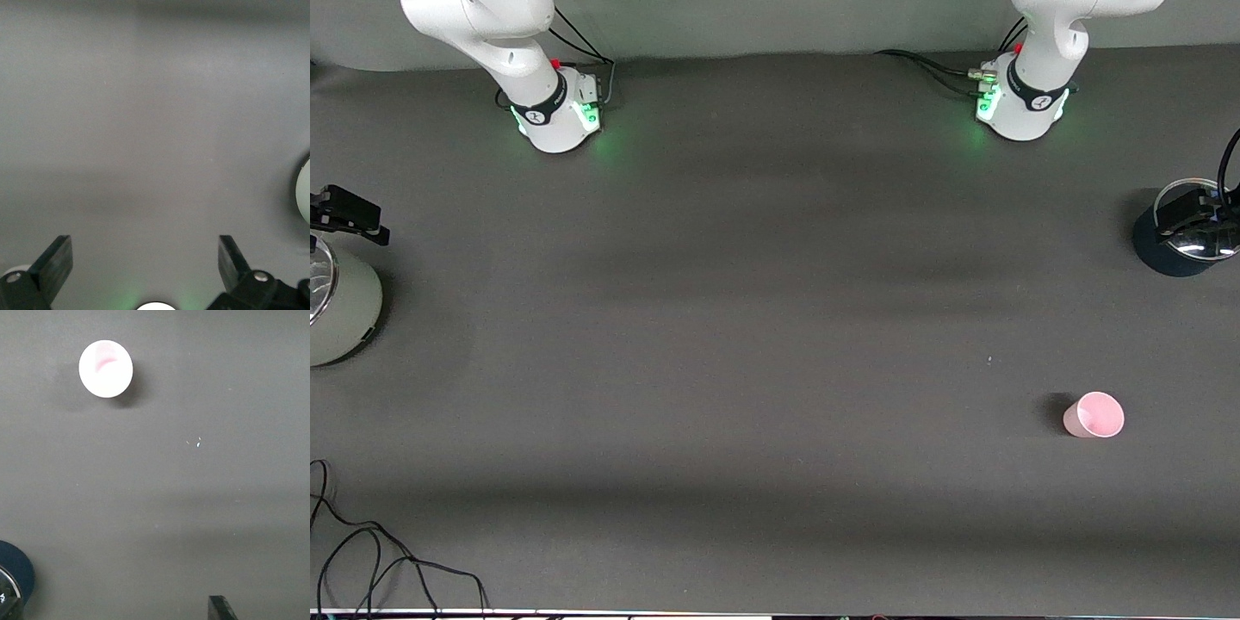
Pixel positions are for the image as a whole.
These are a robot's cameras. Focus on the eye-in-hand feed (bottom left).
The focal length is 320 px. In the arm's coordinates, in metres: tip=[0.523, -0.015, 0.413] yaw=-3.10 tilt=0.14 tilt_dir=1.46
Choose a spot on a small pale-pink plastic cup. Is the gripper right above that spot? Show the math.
Small pale-pink plastic cup: at (106, 370)
Going straight down, the gripper lands at: (135, 479)
Offset right in the picture ≈ -0.042 m
Offset up in the picture ≈ 0.186 m
Picture right, in the arm's axes = (cos(yaw), sin(yaw)) = (cos(-3.10), sin(-3.10)) = (-0.999, -0.042)
Picture up, in the arm's axes = (-sin(yaw), cos(yaw)) = (0.042, -0.999)
Move = offset right × picture right + offset up × picture up = -0.042 × (-0.999, -0.042) + 0.186 × (0.042, -0.999) = (0.050, -0.184) m
Goal = tip + move = (0.523, -0.015) + (0.050, -0.184) = (0.573, -0.199) m
Length of the move = √(0.050² + (-0.184)²) = 0.191 m
Lined up (within 0.02 m)? 0.191 ≥ 0.02, so no
